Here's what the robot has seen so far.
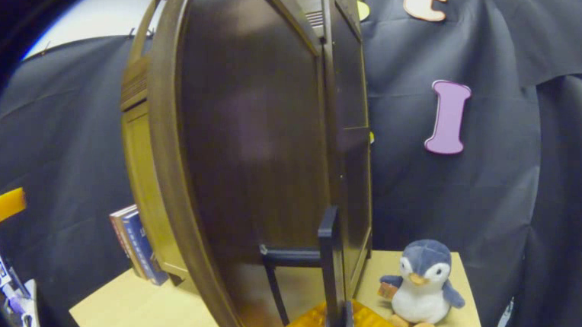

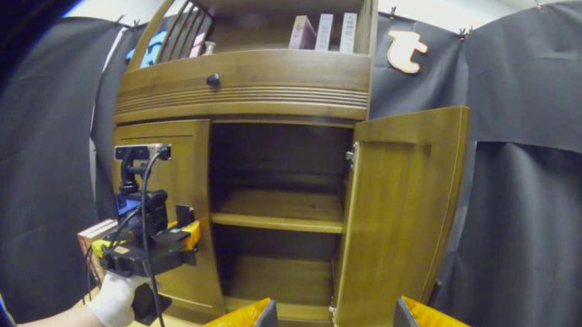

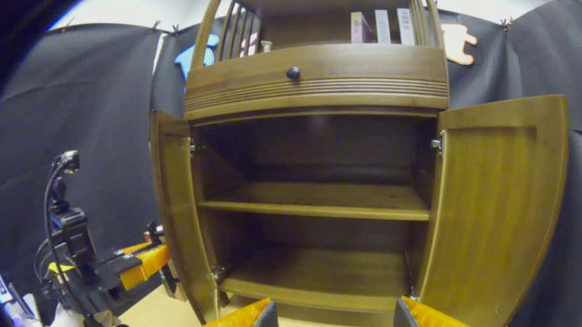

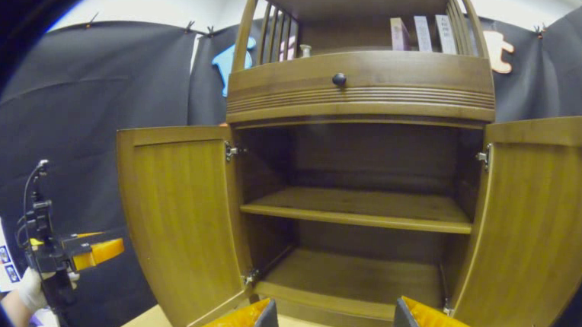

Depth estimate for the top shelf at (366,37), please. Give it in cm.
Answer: 79.5 centimetres
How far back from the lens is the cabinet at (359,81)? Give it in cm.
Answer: 43.3 centimetres
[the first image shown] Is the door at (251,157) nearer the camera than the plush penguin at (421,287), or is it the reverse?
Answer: The door
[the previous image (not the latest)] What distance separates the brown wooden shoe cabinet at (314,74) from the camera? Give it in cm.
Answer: 45.0 centimetres
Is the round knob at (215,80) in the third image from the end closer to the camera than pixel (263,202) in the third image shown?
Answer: Yes
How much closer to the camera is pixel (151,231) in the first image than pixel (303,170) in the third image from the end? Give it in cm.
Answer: 24.3 centimetres
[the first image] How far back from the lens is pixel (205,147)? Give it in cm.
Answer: 11.3 centimetres
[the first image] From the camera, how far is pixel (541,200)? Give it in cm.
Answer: 46.4 centimetres
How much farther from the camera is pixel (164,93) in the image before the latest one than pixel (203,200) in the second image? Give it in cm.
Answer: 62.7 centimetres
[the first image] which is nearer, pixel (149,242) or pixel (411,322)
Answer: Pixel (411,322)
